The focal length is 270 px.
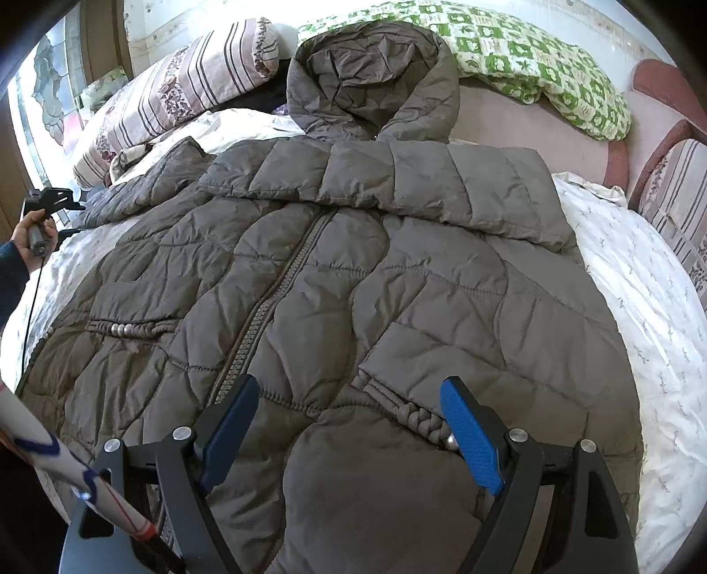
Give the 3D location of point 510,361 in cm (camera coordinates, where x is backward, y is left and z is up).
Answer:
(-13.6, -9.4, -3.3)

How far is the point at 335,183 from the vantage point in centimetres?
23.2

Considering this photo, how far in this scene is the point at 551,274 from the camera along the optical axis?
0.171m

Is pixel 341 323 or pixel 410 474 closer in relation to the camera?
pixel 410 474

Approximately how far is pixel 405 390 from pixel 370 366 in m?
0.023

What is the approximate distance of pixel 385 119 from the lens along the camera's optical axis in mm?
377

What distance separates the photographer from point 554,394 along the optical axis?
0.380ft

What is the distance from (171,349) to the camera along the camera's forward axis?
14.8 centimetres

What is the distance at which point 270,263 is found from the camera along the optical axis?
0.197 m

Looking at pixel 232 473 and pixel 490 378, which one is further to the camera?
pixel 490 378

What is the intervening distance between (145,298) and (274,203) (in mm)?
151

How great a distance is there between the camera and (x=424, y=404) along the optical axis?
0.123 meters

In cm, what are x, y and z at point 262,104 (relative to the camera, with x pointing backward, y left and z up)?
(-52.5, 22.1, 50.8)

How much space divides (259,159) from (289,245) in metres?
0.127

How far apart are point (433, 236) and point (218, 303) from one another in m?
0.167

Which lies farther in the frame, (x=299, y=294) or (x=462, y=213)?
(x=462, y=213)

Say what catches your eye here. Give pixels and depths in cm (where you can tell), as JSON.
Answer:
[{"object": "white floral bedspread", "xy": [641, 288]}, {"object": "quilted hooded jacket", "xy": [335, 282], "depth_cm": 18.0}]

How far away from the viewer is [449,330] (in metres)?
0.152
